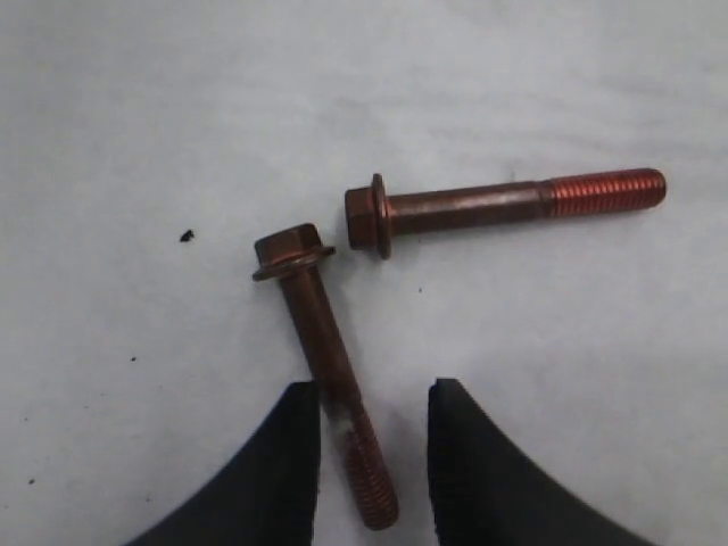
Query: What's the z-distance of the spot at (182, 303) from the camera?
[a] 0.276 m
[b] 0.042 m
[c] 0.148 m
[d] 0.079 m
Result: [c] 0.148 m
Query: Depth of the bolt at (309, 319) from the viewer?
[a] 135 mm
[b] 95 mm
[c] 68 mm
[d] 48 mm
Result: [a] 135 mm
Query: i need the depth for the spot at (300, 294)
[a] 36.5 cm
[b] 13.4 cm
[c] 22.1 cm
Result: [b] 13.4 cm
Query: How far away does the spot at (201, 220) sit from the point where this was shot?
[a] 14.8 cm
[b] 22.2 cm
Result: [a] 14.8 cm
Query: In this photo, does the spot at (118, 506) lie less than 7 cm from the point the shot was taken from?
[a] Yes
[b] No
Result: [b] No
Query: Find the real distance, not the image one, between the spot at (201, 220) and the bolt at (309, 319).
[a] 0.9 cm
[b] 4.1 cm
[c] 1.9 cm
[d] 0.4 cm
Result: [b] 4.1 cm
